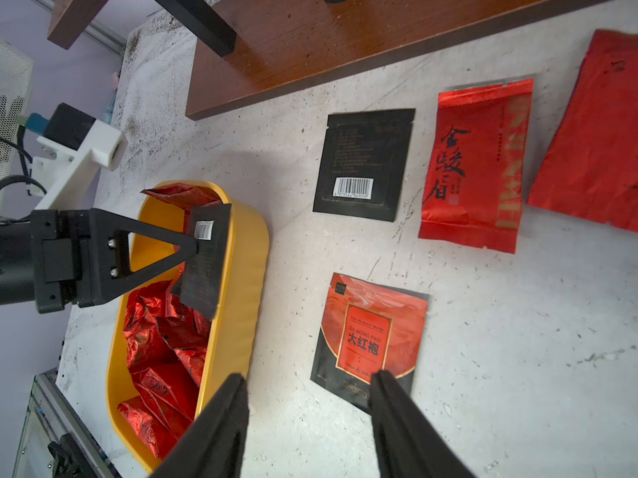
The left/right displacement of the emblem sachet relative to the tool tip is 49 mm right.
Compared with the jaws, the black barcode tea bag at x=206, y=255 is off to the left.
Distance from the claw tips to the yellow storage box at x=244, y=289 is estimated at 155 mm.
The forward distance from the fingertips along the tool axis to the black barcode tea bag is 138 mm.
The fingertips would draw level with the emblem sachet after a forward move of 89 mm.
